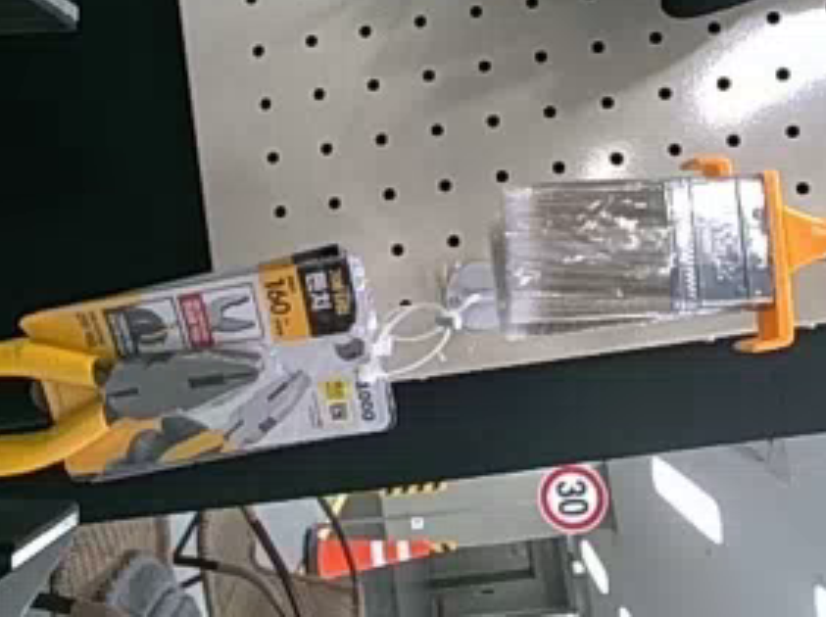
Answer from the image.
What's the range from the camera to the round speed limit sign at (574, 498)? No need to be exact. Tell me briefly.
The depth is 3.96 m.
